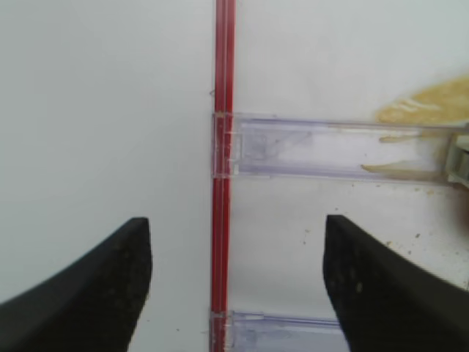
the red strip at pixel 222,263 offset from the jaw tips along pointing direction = 10 centimeters.
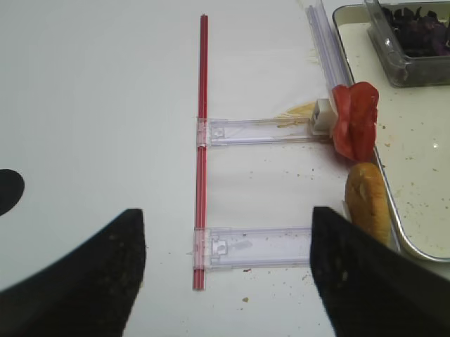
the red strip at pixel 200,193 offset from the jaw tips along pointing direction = 22 centimeters.
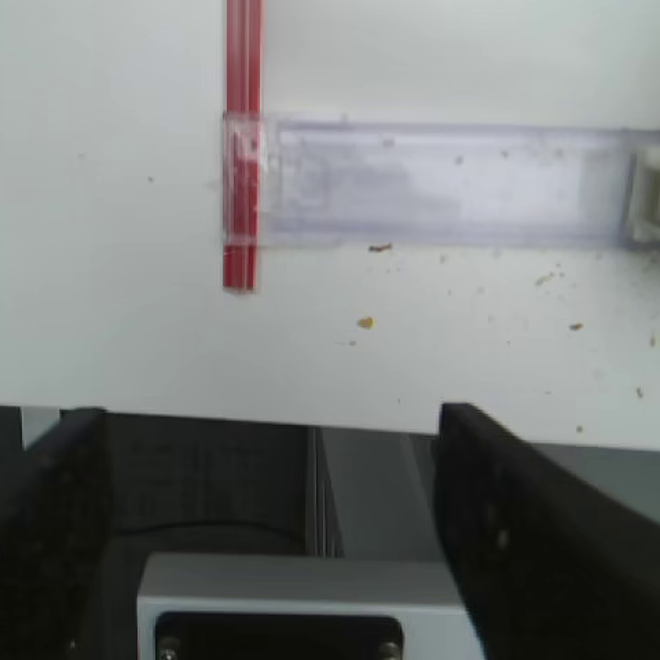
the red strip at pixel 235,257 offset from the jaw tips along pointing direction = 11 centimeters.
